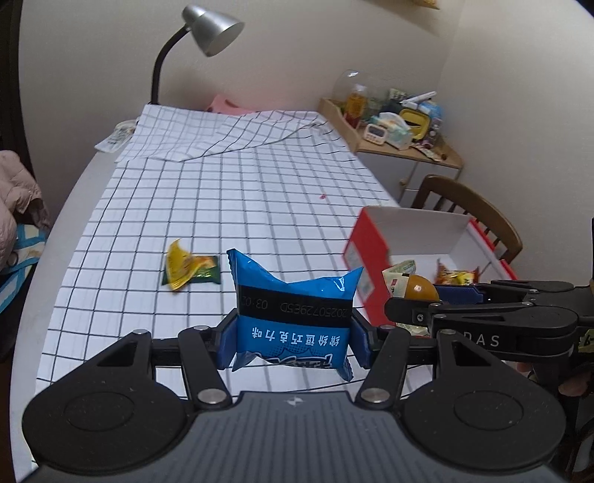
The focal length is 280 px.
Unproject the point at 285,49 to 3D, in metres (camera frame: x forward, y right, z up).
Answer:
(0.830, -0.033, 0.726)

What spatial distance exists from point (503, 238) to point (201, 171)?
0.974 metres

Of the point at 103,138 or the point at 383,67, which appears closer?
the point at 103,138

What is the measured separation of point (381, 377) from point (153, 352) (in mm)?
73

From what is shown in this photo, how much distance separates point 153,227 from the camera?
44.2 cm

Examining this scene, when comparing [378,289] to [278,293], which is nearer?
[278,293]

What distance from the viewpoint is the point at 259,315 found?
0.123m

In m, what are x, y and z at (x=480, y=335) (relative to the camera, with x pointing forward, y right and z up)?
(0.108, 0.090, -0.043)

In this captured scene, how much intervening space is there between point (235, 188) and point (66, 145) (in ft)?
2.781

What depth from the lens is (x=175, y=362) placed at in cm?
8.4

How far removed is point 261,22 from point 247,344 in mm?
1037

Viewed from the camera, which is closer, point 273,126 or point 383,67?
point 273,126

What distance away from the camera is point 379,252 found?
0.374 m

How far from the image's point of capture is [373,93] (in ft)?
3.403

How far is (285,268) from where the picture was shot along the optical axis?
442 mm

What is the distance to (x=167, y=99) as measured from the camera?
83.5 cm

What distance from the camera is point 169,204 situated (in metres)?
0.495
